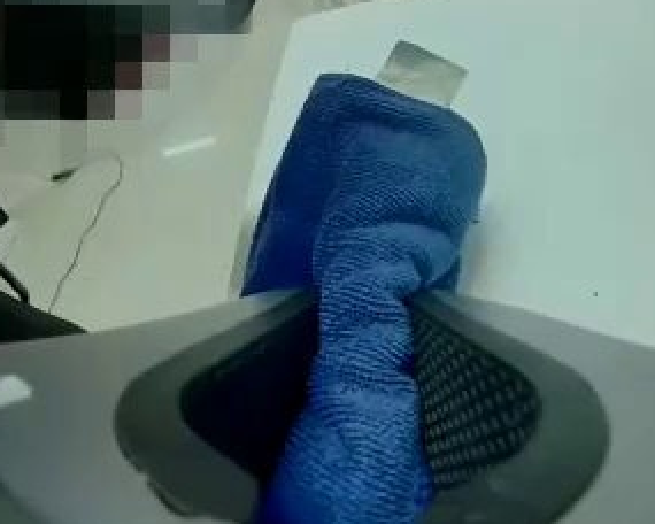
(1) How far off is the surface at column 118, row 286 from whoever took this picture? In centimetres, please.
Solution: Approximately 142.7 centimetres.
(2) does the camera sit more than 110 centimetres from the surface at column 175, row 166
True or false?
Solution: true
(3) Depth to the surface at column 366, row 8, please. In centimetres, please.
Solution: Close to 25.9 centimetres.
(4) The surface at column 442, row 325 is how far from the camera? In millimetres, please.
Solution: The camera is 91 millimetres from the surface at column 442, row 325.
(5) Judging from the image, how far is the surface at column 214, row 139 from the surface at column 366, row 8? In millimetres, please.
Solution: Around 1538 millimetres.
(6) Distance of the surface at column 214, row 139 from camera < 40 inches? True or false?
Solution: false
